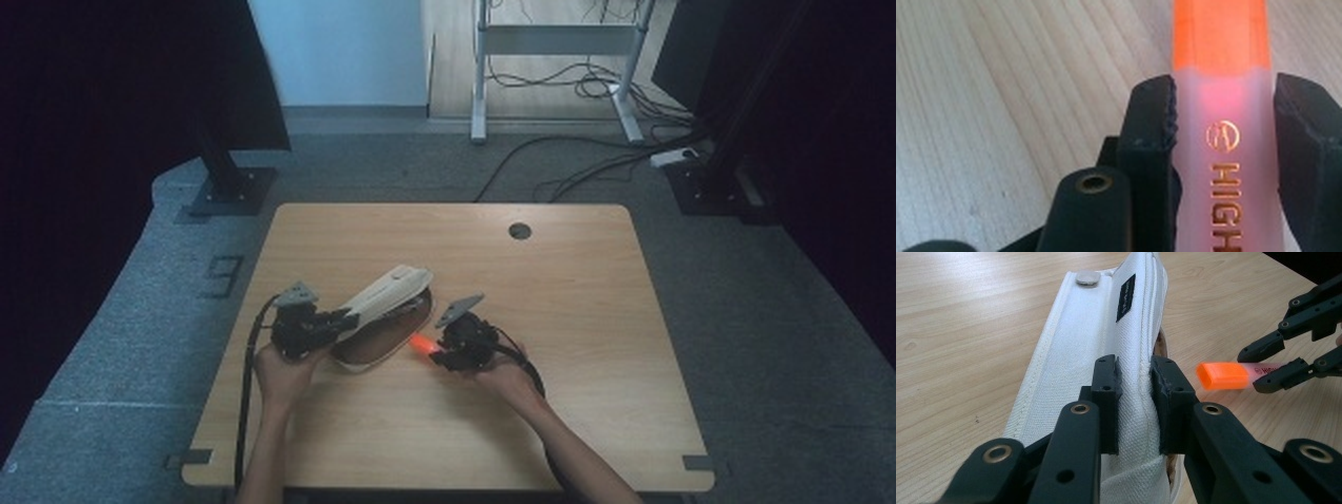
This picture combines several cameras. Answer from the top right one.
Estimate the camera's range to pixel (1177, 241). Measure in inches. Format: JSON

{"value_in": 3.3}

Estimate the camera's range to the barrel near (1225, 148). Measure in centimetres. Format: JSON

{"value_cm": 8.4}

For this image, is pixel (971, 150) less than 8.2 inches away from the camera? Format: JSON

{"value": true}

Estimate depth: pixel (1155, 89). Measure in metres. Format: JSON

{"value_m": 0.088}

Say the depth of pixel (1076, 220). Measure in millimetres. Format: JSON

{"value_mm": 62}

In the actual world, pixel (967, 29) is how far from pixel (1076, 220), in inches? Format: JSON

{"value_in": 4.7}

